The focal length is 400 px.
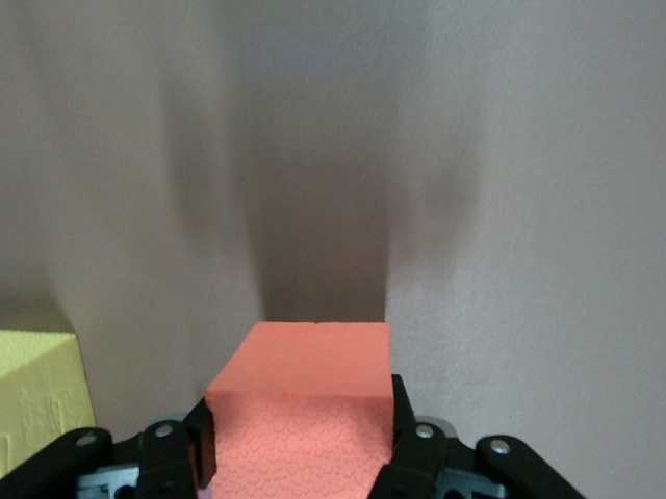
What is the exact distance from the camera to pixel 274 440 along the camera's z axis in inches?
4.77

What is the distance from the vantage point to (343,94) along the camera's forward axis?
0.180 meters

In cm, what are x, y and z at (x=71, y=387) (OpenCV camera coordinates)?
(-15.5, 7.8, 23.4)

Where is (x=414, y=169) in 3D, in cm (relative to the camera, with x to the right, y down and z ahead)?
(3.6, -3.8, 18.4)

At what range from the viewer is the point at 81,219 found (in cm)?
21.6

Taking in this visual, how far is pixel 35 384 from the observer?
212 millimetres

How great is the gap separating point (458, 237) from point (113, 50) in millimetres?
185

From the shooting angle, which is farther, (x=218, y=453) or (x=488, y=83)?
(x=488, y=83)

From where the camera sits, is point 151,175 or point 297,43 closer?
point 297,43

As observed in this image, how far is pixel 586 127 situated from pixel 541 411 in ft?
0.455

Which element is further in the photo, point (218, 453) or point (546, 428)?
point (546, 428)

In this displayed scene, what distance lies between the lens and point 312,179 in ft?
0.630

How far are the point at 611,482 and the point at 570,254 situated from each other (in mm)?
127

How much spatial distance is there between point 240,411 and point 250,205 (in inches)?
4.21

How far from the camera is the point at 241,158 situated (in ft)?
0.637

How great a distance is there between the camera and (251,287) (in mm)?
211

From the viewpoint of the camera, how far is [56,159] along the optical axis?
20.9cm
